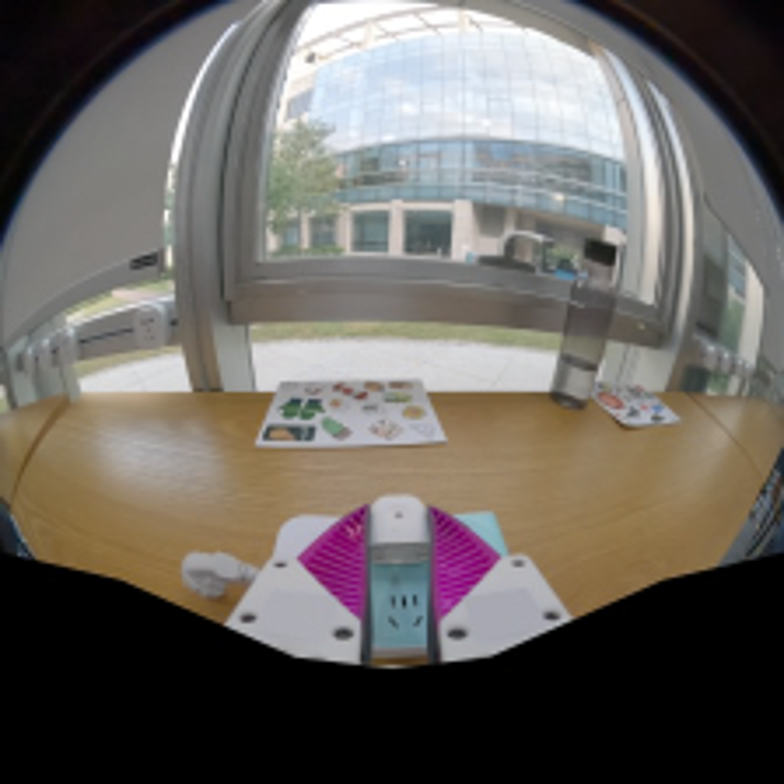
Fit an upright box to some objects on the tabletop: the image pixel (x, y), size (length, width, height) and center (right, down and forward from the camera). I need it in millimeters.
white power plug: [208, 575], [53, 22, 42], [-111, 126, 148] mm

